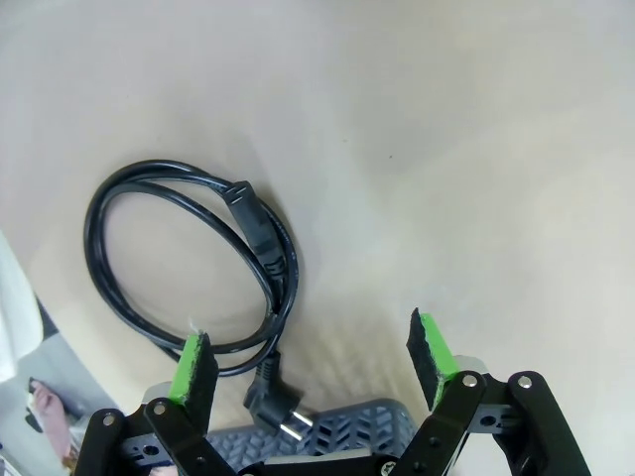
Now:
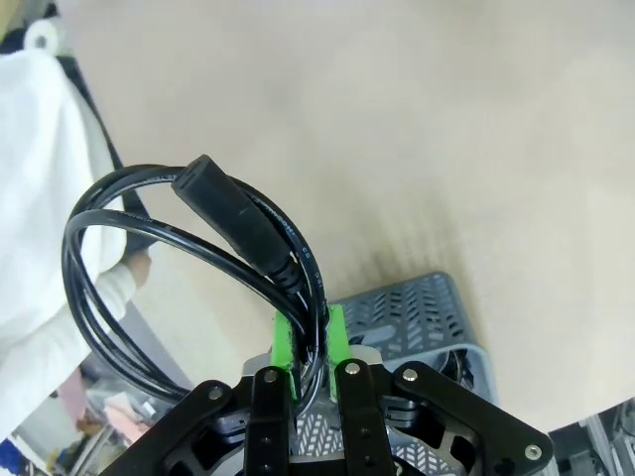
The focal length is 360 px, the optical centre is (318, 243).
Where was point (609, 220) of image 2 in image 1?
[625, 315]
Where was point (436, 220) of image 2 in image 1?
[375, 342]
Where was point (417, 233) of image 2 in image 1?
[350, 357]
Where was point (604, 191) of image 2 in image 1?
[623, 281]
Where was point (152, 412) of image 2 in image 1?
hidden
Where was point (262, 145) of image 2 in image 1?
[134, 244]
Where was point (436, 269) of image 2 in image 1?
[380, 395]
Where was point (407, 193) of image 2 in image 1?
[330, 310]
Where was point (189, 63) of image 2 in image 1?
[47, 138]
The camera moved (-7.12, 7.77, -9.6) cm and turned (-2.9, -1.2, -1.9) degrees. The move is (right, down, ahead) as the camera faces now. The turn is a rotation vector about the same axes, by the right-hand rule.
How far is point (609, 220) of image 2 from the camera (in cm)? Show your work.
Same point in image 1: (625, 315)
Lens distortion: too large to triangulate
Estimated depth ≈ 29.3 cm
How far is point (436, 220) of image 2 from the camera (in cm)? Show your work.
Same point in image 1: (375, 342)
Lens distortion: small
Corrected for the turn = (375, 342) rotated by (2.9, 1.2, 1.9) degrees = (379, 325)
Disparity in y = 325 - 220 = 105 px
Pixels from centre = 325 - 243 = 82 px
Depth = (focal length * move down - pixels from centre * move ahead) / disparity = (360 * 7.77 - 82 * (-9.6)) / 105 = (2797.2 - (-787.2)) / 105 = 3584.4 / 105 = 34.1 cm
